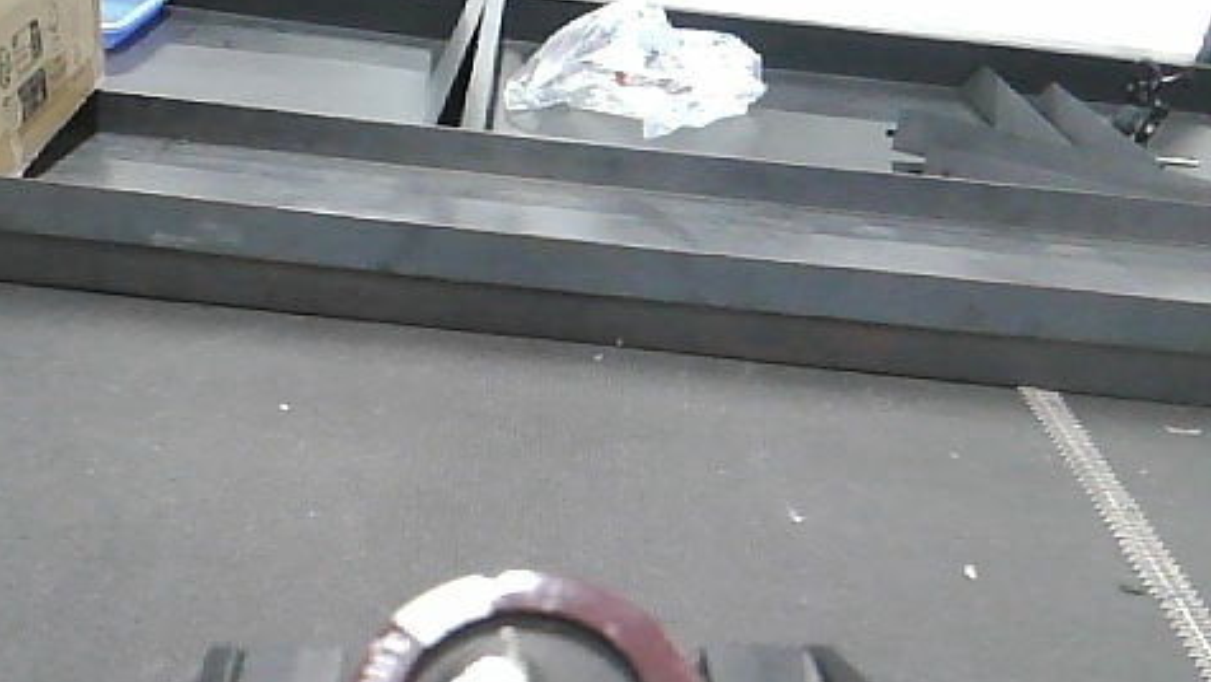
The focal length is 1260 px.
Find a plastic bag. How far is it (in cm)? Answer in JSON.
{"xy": [619, 62], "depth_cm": 146.9}
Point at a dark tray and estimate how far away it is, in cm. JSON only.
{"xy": [253, 36], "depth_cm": 169.2}
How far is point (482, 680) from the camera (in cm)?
10.2
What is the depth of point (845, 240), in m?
1.03
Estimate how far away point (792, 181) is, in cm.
106.7
